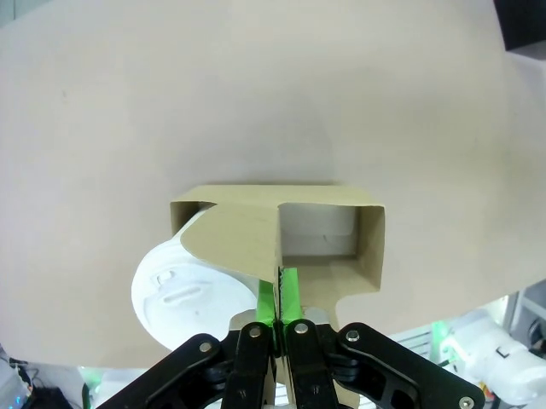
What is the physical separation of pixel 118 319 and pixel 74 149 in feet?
0.83

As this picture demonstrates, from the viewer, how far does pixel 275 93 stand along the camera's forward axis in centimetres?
36.4

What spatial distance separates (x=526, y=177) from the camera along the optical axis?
1.352ft

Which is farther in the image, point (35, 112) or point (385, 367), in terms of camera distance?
point (35, 112)

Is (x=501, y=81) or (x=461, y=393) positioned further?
(x=501, y=81)

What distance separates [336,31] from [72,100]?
366 millimetres

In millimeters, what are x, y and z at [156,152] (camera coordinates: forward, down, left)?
(367, -71, 146)

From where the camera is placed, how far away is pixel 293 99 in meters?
0.37

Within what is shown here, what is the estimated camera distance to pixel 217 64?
35.2 centimetres

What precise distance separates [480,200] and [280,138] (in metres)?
0.33

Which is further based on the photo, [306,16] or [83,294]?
[83,294]

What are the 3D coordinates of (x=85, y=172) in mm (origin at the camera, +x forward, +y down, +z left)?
(363, -49, 252)

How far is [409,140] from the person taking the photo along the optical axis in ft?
1.27

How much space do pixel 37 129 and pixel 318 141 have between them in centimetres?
39.8

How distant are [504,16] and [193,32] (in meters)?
0.50

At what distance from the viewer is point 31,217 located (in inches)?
14.41

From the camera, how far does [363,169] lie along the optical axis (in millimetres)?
389

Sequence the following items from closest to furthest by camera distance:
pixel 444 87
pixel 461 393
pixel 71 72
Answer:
pixel 461 393 < pixel 71 72 < pixel 444 87

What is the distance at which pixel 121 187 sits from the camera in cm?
37.1

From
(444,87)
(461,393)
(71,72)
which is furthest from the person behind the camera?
(444,87)

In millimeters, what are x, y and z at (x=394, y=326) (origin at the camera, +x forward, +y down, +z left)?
(440, 186, -192)

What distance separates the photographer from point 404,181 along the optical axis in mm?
396

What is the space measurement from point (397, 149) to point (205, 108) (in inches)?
10.08
